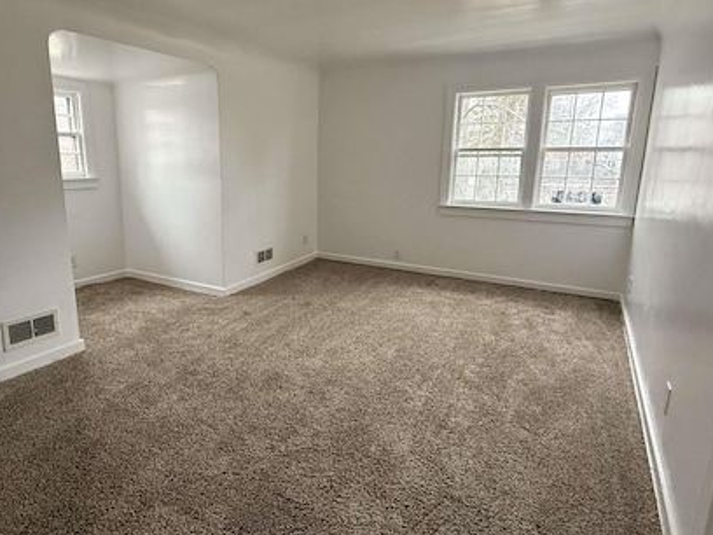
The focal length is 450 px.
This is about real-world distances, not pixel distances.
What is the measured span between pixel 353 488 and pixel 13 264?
7.58 ft

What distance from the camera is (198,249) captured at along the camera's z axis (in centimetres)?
419

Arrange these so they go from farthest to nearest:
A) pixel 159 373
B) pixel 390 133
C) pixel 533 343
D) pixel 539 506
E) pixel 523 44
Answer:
pixel 390 133 > pixel 523 44 > pixel 533 343 > pixel 159 373 > pixel 539 506

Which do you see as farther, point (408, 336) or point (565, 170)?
point (565, 170)

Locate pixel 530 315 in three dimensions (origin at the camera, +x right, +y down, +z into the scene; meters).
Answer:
(1.41, 0.39, 4.00)

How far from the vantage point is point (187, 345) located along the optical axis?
3086 mm

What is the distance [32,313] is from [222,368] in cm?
124

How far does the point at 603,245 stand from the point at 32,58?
477cm

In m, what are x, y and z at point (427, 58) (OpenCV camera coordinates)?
(0.69, -2.17, 4.65)

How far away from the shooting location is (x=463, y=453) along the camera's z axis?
7.07 ft

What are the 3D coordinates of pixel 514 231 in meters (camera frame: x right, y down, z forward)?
(1.55, -0.38, 4.78)

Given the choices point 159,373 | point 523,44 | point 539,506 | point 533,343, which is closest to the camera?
point 539,506

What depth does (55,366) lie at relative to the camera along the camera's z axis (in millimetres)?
2666

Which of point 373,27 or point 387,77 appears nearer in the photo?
point 373,27

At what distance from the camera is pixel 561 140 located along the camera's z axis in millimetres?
4539

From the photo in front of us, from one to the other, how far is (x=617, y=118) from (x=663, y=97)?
2.78 ft

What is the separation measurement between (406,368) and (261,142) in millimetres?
2715

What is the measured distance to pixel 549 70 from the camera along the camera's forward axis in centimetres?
438

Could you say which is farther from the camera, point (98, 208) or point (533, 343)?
point (98, 208)

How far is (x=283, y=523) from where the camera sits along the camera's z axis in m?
1.66

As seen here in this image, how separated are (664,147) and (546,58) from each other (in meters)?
1.79

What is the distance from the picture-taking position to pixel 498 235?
4.86m

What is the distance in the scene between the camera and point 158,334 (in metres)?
3.24
